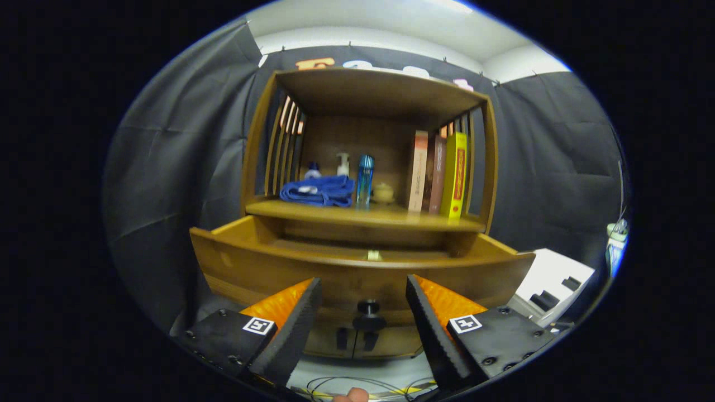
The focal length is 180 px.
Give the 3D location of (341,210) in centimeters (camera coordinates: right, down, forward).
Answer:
(-5.2, 0.6, 42.3)

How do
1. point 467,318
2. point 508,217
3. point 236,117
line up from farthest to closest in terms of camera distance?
point 508,217 → point 236,117 → point 467,318

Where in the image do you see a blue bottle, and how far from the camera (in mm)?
[365, 180], 640 mm

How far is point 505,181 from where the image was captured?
1044mm

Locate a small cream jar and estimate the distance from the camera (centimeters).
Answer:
(383, 193), 62.3 centimeters

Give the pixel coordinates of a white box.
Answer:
(550,285)

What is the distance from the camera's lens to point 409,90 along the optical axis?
15.52 inches

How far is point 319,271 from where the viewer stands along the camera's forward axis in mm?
187

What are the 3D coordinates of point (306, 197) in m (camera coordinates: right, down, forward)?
(-0.144, -0.032, 0.448)

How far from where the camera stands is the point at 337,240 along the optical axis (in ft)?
1.754

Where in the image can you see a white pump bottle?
(343, 164)

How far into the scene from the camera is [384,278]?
187 mm

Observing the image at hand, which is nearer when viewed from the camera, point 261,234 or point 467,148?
point 261,234

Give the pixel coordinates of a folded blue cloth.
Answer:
[318, 191]

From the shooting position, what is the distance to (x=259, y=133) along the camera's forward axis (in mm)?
328

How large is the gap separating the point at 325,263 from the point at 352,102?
0.570 meters

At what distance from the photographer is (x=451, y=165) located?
0.483 metres

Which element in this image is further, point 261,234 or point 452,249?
point 452,249

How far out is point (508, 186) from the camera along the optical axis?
1.049 metres

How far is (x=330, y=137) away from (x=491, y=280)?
719 mm

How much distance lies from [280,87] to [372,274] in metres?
0.580

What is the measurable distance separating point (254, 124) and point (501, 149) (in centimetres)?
149.5
